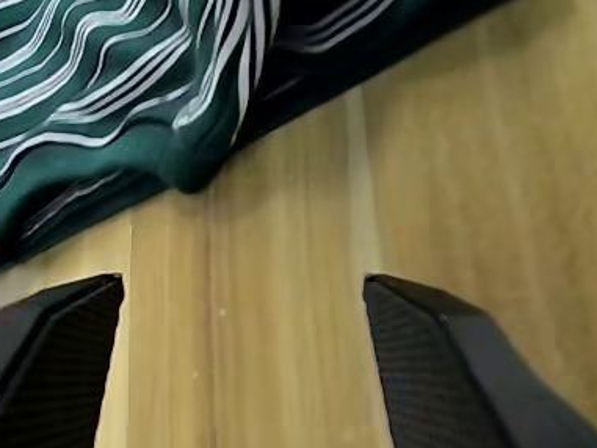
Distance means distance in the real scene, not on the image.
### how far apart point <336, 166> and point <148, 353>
Roughly 96 millimeters.

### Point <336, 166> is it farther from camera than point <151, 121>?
No.

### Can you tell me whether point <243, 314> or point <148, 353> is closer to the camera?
Point <243, 314> is in front.

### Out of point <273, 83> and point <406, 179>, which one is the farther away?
I think point <273, 83>.

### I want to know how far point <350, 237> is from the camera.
Estimated at 128 millimeters.

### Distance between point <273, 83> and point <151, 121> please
Looks like 53 millimeters.

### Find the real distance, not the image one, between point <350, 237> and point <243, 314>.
It's about 42 millimeters.

